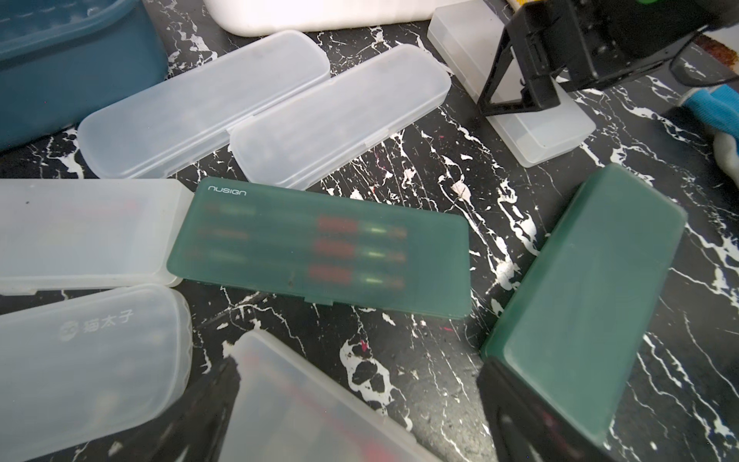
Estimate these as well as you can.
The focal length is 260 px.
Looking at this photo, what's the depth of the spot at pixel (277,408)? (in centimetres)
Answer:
15.8 centimetres
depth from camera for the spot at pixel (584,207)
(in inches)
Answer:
7.9 inches
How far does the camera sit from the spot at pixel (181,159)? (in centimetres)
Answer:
21.5 centimetres
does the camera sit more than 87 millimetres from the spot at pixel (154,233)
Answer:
yes
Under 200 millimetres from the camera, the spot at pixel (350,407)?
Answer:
yes
